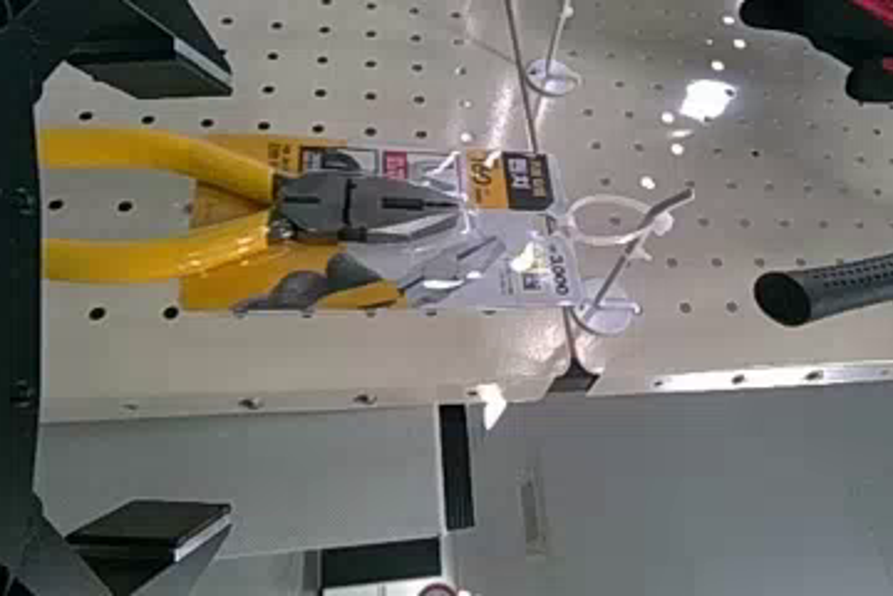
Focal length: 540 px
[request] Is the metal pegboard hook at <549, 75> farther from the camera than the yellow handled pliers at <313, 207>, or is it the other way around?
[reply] Looks like the metal pegboard hook.
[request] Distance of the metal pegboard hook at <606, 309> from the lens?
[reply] Around 28.1 centimeters.
